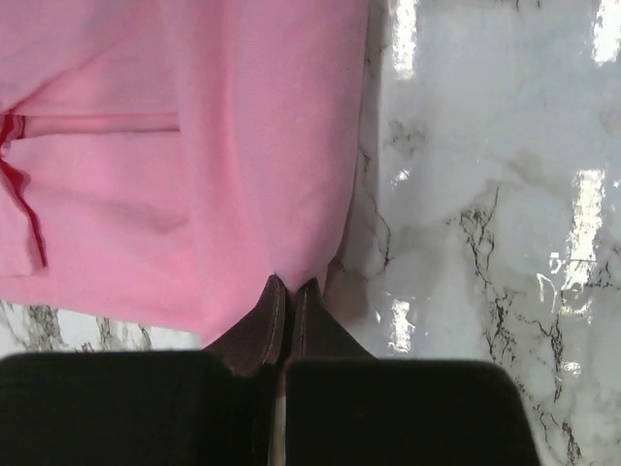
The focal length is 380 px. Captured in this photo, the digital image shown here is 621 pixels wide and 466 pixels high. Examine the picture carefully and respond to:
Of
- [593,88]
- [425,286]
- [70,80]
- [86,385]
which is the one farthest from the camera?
[70,80]

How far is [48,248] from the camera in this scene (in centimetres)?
24.3

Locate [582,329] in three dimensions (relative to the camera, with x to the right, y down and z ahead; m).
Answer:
(0.103, 0.035, 0.144)

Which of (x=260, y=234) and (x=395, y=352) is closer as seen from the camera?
(x=260, y=234)

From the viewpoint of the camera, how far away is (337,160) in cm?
14.1

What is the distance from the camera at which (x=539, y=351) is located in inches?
5.97

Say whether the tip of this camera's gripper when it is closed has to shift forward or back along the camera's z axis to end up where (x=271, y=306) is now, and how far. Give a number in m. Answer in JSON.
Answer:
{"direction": "back", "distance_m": 0.039}

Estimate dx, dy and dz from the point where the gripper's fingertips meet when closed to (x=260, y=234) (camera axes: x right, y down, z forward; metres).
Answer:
(-0.015, -0.020, 0.004)

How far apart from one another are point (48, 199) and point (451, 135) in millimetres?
230

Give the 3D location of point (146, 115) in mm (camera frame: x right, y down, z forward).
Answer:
(-84, -62, 191)

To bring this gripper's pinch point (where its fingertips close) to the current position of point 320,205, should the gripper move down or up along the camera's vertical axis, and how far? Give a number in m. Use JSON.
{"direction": "up", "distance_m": 0.031}

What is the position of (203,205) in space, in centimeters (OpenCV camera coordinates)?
(-5.0, -1.5, 17.4)

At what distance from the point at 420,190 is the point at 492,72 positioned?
4.9cm

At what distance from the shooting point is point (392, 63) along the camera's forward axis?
0.480 feet

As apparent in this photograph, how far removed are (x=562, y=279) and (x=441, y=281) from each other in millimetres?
44

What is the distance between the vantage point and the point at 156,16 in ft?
0.569

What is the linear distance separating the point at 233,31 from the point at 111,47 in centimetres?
7.2

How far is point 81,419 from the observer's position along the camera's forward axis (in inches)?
1.20

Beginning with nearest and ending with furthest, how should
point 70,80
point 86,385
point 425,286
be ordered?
point 86,385
point 425,286
point 70,80

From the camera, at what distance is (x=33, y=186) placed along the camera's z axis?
230 mm

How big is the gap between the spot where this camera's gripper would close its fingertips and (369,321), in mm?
47

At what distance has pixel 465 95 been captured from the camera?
14.0 cm

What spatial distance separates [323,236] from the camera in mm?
139

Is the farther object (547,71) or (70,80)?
(70,80)

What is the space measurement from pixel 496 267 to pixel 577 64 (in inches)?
2.97

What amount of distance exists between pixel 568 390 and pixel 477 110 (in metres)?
0.117
